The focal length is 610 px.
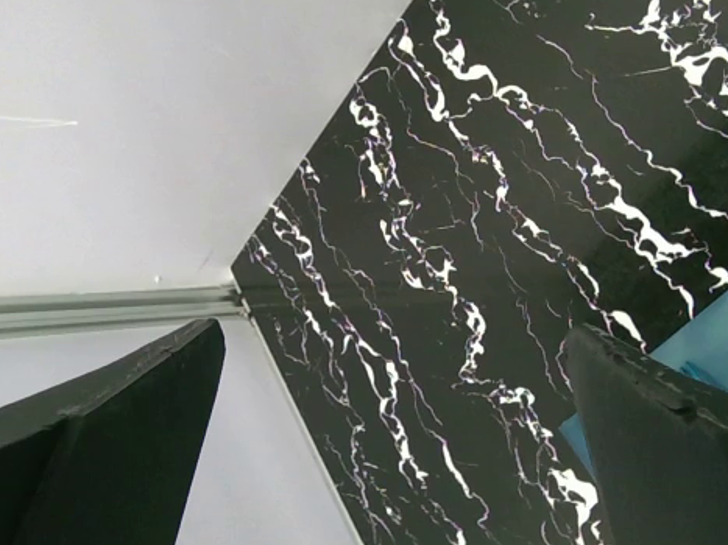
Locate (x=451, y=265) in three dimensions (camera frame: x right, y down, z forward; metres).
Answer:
(0.075, -0.006, 0.516)

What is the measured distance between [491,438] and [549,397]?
65 millimetres

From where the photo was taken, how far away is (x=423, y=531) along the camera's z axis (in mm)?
541

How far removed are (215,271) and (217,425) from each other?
0.185 m

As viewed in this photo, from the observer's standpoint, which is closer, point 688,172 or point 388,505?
point 688,172

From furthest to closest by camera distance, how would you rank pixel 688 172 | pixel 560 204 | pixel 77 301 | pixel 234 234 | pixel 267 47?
pixel 234 234 → pixel 77 301 → pixel 267 47 → pixel 560 204 → pixel 688 172

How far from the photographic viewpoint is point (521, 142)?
0.466 m

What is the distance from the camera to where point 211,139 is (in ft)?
1.850

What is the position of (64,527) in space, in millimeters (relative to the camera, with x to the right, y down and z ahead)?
(-40, 34, 85)

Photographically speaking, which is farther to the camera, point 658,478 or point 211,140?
point 211,140

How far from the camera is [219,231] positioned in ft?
2.245

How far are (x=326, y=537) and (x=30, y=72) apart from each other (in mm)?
500

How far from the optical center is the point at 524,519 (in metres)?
0.469

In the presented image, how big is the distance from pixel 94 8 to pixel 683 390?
44.0cm

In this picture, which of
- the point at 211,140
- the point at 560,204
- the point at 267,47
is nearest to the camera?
the point at 560,204

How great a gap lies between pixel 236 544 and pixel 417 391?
0.235 metres

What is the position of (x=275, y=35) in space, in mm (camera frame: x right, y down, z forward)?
(-73, -197, 503)

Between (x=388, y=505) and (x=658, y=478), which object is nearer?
(x=658, y=478)

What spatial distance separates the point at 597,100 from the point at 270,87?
284mm

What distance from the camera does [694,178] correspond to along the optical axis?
0.376m

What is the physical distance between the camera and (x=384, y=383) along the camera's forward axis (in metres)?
0.572

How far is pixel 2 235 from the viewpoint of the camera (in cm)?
53.5

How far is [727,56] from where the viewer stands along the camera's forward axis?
0.362 meters
